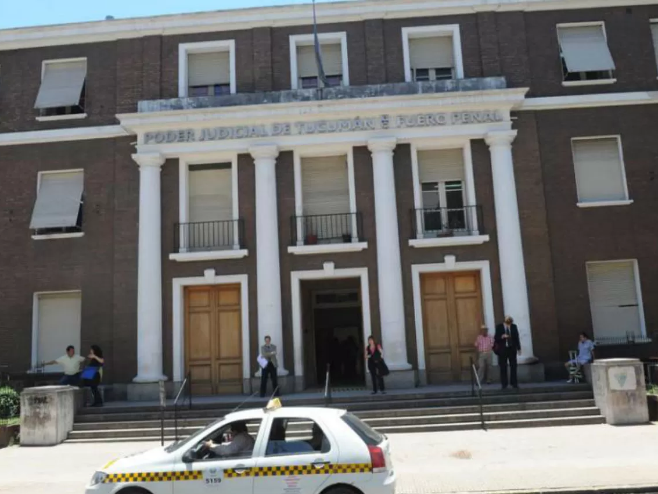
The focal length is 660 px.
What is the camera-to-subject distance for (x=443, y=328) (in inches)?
721

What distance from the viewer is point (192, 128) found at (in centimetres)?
1880

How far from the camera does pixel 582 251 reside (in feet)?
59.5

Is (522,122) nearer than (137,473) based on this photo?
No

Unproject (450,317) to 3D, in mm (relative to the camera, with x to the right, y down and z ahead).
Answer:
(3400, 1977, 18359)

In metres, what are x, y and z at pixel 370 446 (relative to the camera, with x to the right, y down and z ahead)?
(0.47, 2.24, 7.38)

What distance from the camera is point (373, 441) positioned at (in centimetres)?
756

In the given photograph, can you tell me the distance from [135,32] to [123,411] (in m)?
11.3

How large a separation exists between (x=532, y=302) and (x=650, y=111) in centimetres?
668

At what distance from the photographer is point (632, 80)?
62.5 ft

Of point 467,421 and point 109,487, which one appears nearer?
point 109,487

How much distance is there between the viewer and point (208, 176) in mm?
19393

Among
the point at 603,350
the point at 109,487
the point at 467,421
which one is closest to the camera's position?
the point at 109,487

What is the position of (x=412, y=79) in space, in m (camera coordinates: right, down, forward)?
(2.46, -4.96, 19.43)

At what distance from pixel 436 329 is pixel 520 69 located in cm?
792

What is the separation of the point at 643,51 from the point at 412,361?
11372mm

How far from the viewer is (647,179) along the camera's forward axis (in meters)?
18.4

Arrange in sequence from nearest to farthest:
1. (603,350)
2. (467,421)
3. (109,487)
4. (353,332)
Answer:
(109,487), (467,421), (603,350), (353,332)

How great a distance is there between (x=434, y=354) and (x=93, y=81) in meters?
13.0

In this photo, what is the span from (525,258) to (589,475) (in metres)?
8.99

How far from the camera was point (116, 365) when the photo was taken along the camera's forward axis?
1809 cm

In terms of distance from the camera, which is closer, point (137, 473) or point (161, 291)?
point (137, 473)

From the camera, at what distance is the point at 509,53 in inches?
753
